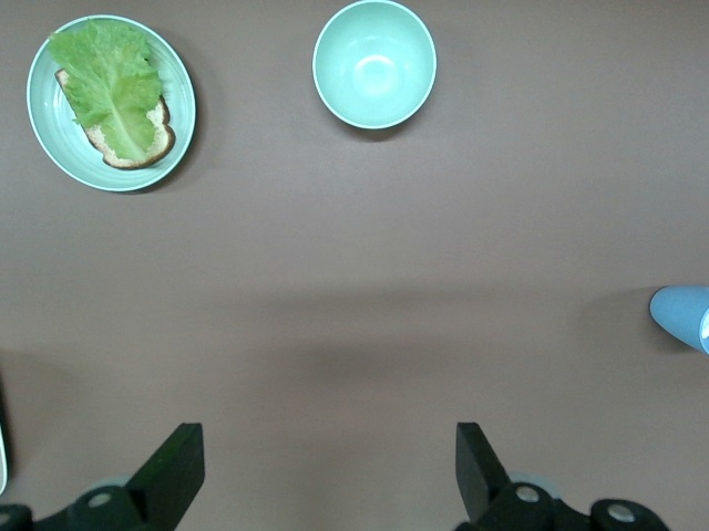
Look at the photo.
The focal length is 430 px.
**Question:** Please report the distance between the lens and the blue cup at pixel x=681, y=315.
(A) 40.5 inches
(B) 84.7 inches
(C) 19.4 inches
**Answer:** C

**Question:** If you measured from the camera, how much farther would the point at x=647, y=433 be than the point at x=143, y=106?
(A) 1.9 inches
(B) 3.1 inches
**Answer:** B

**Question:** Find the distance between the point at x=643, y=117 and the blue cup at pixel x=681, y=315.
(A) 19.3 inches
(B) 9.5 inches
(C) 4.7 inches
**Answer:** B

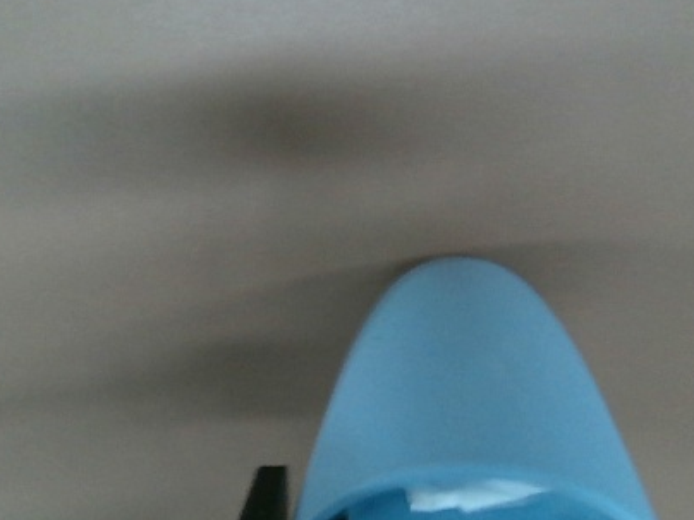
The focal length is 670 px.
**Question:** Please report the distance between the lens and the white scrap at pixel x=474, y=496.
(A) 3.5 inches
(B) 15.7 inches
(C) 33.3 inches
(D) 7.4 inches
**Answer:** D

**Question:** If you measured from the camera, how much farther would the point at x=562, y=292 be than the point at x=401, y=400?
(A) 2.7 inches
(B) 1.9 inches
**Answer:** A

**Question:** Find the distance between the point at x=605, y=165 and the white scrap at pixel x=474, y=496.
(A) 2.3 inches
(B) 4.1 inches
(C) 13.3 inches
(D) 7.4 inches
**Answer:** B

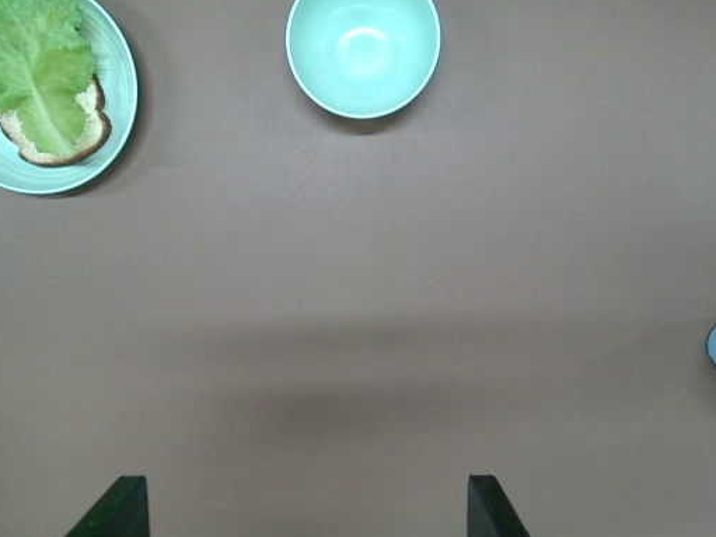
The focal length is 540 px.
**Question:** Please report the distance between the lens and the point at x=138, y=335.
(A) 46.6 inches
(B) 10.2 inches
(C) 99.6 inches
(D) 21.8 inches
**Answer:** D

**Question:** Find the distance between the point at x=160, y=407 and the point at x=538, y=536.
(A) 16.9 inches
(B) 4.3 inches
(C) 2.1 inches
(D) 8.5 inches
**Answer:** A

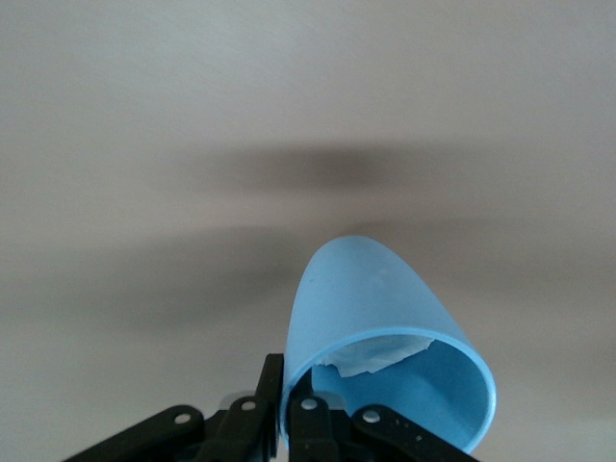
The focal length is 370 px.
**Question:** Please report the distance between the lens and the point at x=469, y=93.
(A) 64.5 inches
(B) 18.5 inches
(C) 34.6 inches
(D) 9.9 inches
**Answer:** D

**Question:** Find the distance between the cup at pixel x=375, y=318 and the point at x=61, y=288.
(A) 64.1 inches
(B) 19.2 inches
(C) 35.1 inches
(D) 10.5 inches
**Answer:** D

